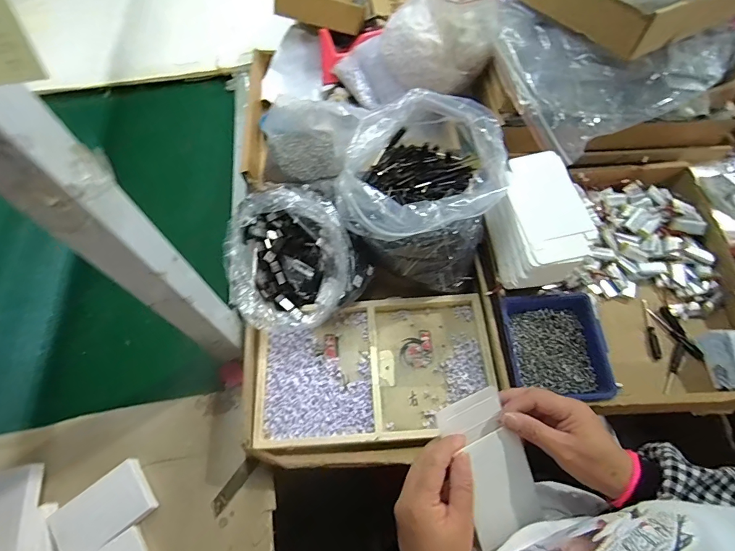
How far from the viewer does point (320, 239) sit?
61.9cm

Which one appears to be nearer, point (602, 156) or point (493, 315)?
point (493, 315)

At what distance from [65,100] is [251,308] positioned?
0.731 metres

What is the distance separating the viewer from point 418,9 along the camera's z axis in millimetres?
673

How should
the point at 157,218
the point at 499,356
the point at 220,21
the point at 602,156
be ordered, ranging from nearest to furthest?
the point at 499,356 < the point at 602,156 < the point at 157,218 < the point at 220,21

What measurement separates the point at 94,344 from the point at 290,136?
45.4cm

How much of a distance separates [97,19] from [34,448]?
1053 mm

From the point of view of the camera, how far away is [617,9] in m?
0.515

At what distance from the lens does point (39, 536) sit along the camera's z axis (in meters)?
0.491

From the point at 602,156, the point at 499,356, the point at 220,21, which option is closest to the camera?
the point at 499,356

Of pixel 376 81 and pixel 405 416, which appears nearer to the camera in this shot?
pixel 405 416

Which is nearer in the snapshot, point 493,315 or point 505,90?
point 493,315

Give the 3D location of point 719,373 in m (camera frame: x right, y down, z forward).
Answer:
(0.466, 0.129, 0.537)

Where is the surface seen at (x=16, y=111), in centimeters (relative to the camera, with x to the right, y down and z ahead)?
(-19.5, -9.1, 22.6)

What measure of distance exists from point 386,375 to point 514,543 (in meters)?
0.251

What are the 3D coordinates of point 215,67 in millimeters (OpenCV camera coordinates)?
(-330, -452, 884)

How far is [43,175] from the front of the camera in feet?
0.802

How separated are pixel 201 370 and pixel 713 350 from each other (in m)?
0.753

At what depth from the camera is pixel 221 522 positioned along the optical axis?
516mm

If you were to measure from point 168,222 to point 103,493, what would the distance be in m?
0.439

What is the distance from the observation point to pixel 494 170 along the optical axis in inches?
21.06

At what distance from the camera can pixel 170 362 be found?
2.183ft

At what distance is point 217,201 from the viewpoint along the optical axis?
2.532 ft
